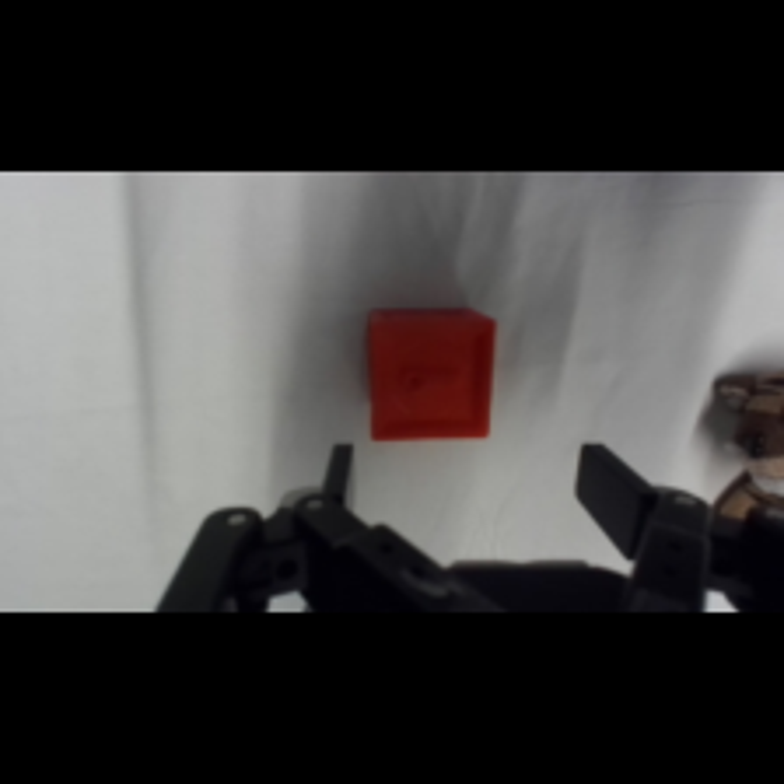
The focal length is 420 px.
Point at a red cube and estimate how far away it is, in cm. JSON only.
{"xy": [432, 372], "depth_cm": 18.2}
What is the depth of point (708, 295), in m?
0.229
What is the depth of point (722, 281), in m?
0.227
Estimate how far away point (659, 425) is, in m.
0.250
